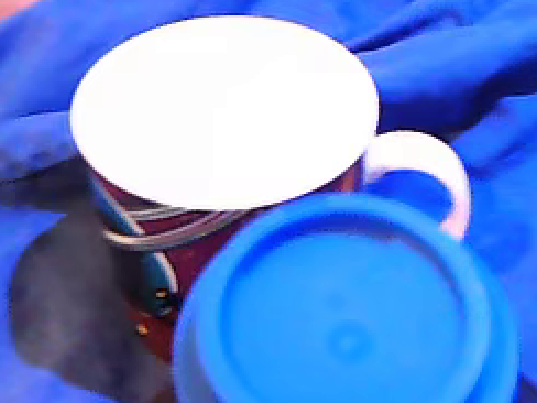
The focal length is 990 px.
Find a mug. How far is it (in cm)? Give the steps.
Location: (221, 120)
Edges: (102, 218), (377, 105)
Apparent size = √((377 − 102)² + (218 − 105)²) = 297 px
Physical size ≈ 7.8 cm
Distance = focal length × physical size / apparent size = 990 × 7.8 / 297 = 26.0 cm
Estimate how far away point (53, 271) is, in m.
0.312
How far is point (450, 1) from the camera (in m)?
0.380
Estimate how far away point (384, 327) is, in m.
0.099
